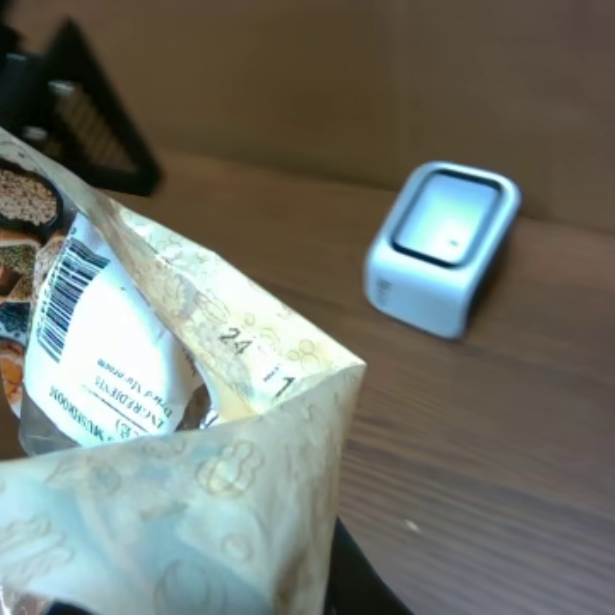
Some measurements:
Operator: If we moved the white scanner instead of the camera, which way sideways would it need to go to be horizontally centred in the photo?
(A) right
(B) left
Robot: B
Operator: Would you say the white scanner is narrower than 18 cm?
(A) Yes
(B) No
Robot: A
Operator: To get the white barcode to the horizontal middle of the wrist-camera image, which way does it need to be moved sideways?
(A) left
(B) right
Robot: B
Operator: Given that the beige snack bag at pixel <176, 521> won't move, must the white scanner go left or right to reach it?
(A) left
(B) right
Robot: A
